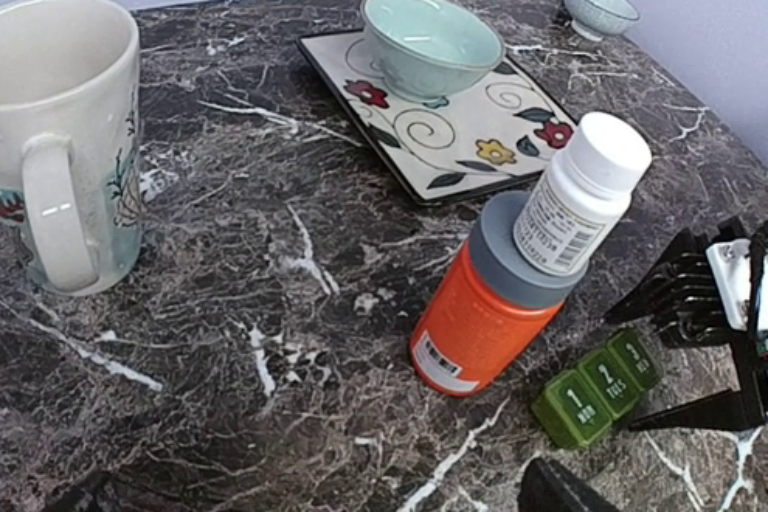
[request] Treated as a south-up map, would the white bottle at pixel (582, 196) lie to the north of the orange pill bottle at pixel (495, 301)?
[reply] No
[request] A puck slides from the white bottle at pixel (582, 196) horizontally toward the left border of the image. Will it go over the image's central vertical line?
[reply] Yes
